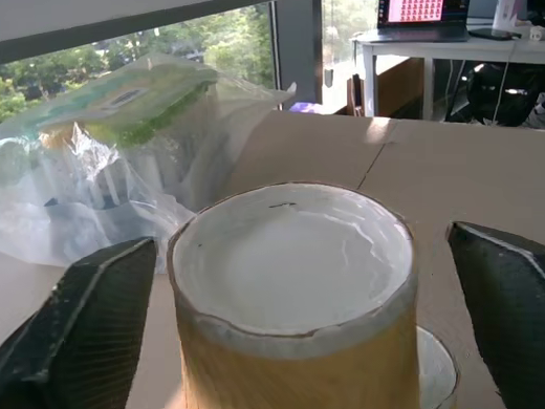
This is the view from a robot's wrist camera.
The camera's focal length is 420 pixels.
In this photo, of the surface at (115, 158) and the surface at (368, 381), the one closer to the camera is the surface at (368, 381).
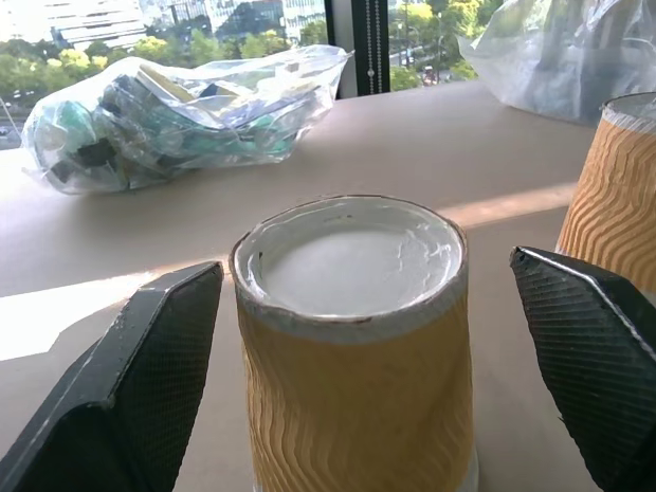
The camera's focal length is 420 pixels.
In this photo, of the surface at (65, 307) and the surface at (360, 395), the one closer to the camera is the surface at (360, 395).
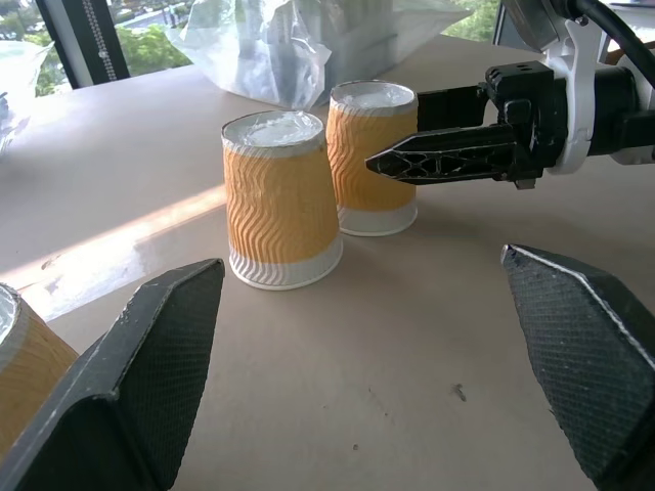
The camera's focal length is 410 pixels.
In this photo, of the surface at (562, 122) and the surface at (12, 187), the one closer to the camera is the surface at (562, 122).
